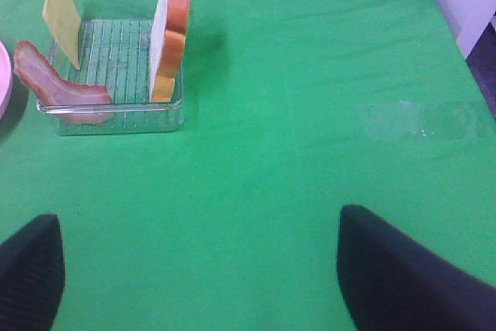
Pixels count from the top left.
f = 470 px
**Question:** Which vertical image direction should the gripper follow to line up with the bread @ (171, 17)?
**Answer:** Up.

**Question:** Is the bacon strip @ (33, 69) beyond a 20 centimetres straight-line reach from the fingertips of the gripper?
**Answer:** Yes.

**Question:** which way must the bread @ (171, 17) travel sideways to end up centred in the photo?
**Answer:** Right.

